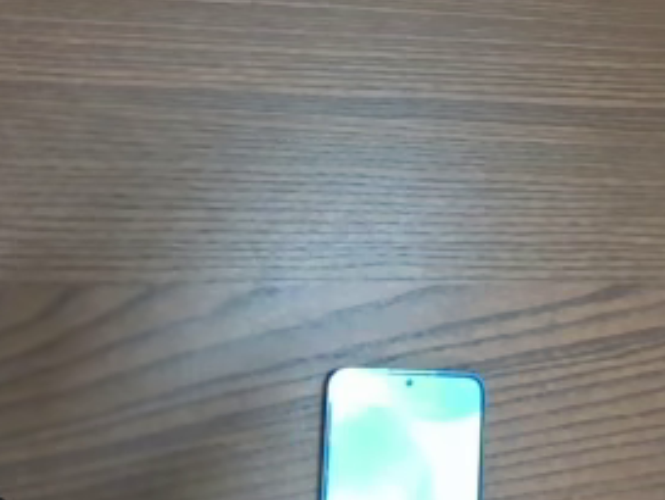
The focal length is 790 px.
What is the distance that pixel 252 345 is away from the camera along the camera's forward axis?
1.199ft

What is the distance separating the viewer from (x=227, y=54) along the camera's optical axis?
381mm

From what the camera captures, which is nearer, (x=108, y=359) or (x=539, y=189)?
(x=108, y=359)

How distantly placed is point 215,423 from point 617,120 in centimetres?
25.6

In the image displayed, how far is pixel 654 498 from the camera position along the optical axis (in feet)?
1.275

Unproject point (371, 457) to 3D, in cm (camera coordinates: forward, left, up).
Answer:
(35.9, -1.8, -9.4)

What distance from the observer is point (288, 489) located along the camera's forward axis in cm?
36.0

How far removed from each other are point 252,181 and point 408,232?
7.8 centimetres

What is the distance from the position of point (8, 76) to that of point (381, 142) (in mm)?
169

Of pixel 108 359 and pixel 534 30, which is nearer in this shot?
pixel 108 359

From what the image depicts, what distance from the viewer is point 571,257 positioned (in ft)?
1.304

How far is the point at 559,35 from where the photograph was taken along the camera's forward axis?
41.2cm

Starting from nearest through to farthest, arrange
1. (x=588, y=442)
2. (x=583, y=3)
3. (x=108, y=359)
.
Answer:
(x=108, y=359) → (x=588, y=442) → (x=583, y=3)

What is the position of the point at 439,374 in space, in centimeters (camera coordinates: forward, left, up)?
(36.8, -5.1, -5.8)

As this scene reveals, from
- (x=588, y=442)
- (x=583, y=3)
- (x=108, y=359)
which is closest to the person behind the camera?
(x=108, y=359)

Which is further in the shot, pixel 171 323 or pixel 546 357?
pixel 546 357

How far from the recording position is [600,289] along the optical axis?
39.8cm

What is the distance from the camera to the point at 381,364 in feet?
1.228

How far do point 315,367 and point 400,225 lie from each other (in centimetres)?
7.9

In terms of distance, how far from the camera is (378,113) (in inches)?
15.34

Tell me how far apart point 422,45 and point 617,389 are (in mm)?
201

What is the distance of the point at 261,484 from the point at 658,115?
0.280 metres

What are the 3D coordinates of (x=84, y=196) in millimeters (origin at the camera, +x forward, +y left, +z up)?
(362, 108, 23)
